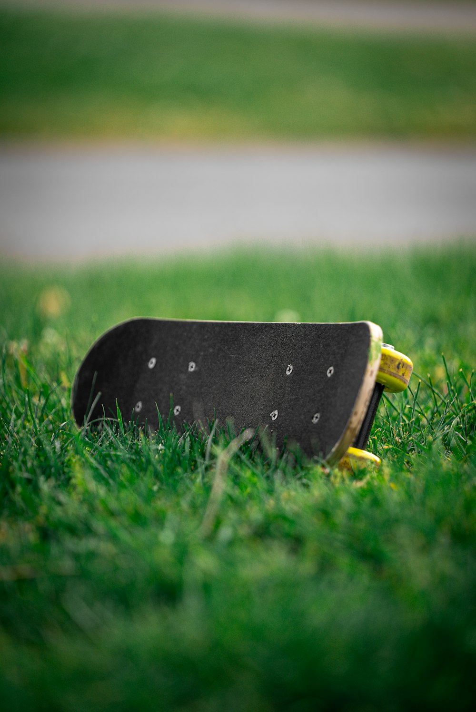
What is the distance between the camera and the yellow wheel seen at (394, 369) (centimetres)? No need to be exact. 90
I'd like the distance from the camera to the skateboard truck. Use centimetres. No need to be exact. 91
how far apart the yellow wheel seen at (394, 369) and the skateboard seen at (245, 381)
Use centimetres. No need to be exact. 17
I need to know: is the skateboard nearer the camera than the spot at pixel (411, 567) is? no
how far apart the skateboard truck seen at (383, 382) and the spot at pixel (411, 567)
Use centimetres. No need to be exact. 21
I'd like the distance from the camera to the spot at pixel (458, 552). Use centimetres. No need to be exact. 78
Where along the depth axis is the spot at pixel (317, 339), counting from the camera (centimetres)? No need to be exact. 95
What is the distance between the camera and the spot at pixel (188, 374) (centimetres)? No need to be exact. 105
